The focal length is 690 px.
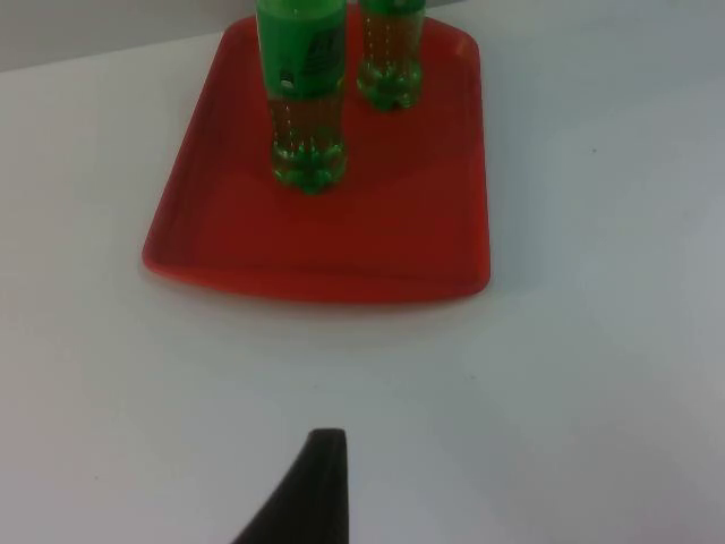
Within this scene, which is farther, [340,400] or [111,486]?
[340,400]

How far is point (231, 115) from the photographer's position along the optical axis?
0.629 meters

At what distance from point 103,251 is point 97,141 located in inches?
5.28

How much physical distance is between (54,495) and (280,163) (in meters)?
0.286

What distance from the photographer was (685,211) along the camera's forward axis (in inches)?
22.52

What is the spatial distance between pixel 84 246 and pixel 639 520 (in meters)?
0.423

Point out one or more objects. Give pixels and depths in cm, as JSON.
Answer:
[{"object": "tray", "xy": [385, 238], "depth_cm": 53.8}]

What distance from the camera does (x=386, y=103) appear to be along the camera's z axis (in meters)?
0.638

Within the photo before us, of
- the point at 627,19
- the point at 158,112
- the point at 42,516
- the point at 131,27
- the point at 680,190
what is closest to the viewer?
the point at 42,516

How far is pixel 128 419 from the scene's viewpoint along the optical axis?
0.435 metres

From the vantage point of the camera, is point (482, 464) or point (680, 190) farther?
point (680, 190)

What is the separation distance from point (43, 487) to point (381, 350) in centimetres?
22.0

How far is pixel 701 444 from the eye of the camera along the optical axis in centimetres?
43.5

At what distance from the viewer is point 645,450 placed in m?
0.432

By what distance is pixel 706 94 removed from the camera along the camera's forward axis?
0.680 meters

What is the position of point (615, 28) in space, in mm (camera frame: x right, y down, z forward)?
(268, -276, 756)

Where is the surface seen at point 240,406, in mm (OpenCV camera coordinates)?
(-80, 77, 443)

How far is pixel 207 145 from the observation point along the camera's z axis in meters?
0.595
